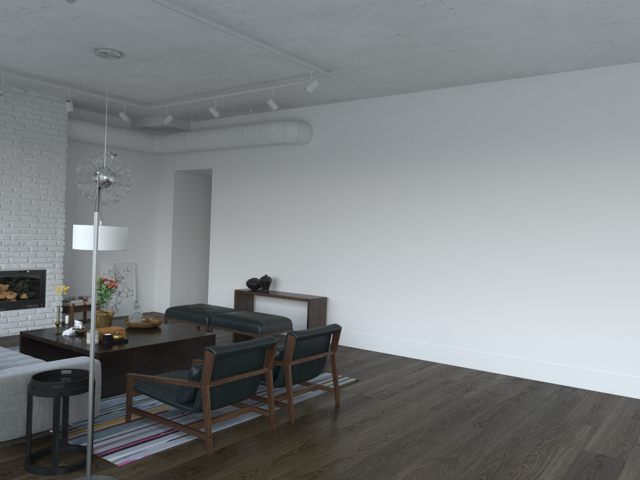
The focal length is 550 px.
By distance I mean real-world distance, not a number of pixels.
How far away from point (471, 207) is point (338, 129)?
2150mm

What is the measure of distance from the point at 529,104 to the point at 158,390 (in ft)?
15.3

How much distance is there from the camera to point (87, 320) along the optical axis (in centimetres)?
848

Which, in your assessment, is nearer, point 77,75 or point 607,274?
point 607,274

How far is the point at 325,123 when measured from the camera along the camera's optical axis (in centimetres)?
753

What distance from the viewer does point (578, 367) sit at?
561 centimetres

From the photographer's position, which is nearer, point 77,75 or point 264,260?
point 77,75

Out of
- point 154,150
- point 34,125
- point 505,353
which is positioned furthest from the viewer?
point 154,150

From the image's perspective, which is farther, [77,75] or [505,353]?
[77,75]

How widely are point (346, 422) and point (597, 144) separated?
370 centimetres

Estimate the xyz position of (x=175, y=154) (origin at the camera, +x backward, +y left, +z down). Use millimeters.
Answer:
(-9378, 2438, -1444)

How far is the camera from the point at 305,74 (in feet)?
20.2

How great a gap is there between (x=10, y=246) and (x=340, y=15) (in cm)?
529

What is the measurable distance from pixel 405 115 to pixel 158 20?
10.6 feet

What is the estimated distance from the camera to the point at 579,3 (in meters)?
4.07

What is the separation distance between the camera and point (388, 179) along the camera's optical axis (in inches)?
273

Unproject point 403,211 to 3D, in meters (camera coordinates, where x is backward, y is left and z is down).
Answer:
(-6.81, -1.03, -0.35)

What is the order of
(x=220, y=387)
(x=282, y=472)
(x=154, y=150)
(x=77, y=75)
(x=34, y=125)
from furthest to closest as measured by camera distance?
(x=154, y=150)
(x=34, y=125)
(x=77, y=75)
(x=220, y=387)
(x=282, y=472)

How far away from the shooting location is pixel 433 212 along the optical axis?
21.6 feet

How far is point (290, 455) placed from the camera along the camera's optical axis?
3.65m

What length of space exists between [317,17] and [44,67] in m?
3.53

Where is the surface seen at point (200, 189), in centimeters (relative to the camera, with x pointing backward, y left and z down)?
(-990, 213, -90)

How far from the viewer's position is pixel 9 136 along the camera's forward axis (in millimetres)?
7065
